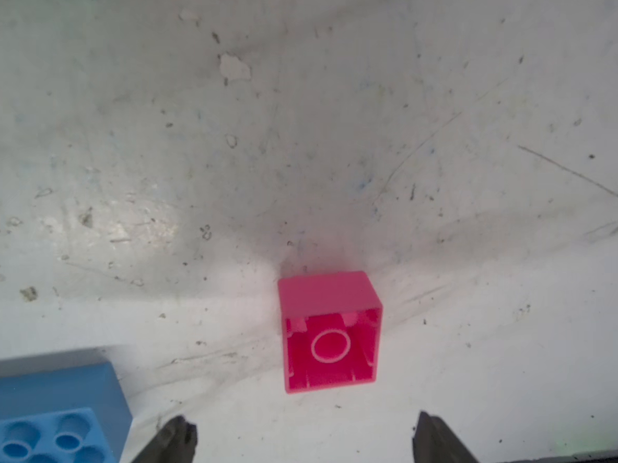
estimated depth of the blue lego brick at pixel (9, 420):
11 centimetres
more distant: point (138, 128) or point (208, 359):
Point (208, 359)
the pink lego cube at pixel (328, 334) depth (from camera):
12 centimetres
point (13, 113) camera distance:
9 centimetres
distance camera to point (3, 431):
11 centimetres
point (462, 27) z distance from camera:
10 centimetres
range to point (433, 97):
11 centimetres
the blue lego brick at pixel (9, 420) → the pink lego cube at pixel (328, 334) length:
11 centimetres
